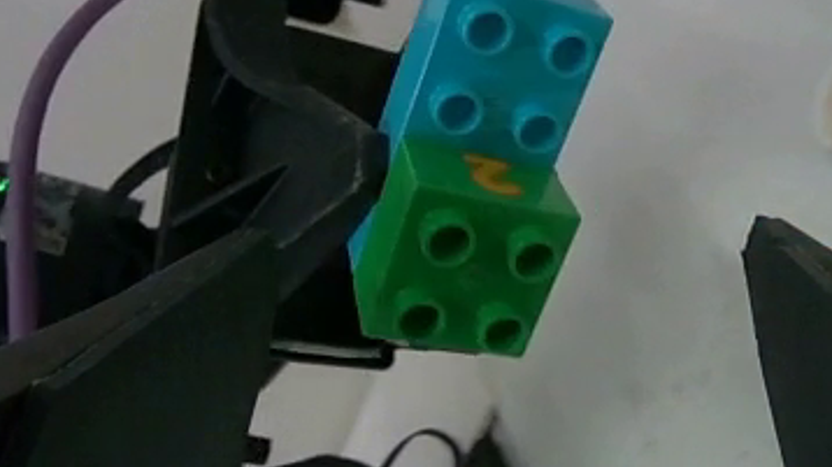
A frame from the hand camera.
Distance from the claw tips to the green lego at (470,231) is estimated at 10 millimeters.
